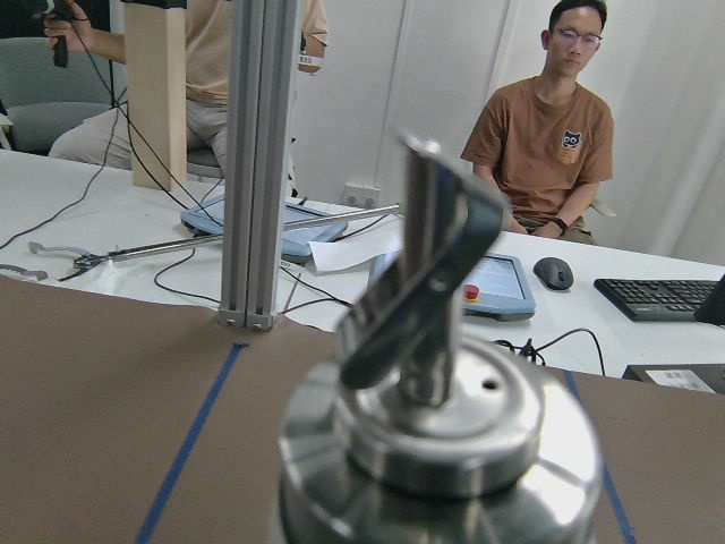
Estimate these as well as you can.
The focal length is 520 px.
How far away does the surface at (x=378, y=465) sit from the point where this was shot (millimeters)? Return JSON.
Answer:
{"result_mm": 150}
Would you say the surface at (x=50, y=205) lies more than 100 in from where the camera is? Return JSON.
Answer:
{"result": false}
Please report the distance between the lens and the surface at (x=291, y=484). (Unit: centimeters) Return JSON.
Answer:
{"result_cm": 15.8}
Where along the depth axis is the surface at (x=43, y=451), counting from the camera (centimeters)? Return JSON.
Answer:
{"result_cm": 44.8}
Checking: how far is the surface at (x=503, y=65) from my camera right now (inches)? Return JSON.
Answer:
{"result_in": 88.9}
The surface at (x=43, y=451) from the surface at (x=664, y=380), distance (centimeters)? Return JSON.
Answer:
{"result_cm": 74.4}
